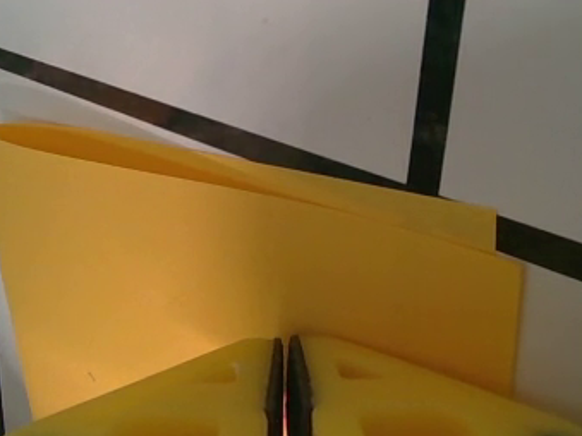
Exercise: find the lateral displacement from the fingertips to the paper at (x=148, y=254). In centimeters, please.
2.2 centimeters to the left
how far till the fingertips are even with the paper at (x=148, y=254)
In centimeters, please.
1.8 centimeters
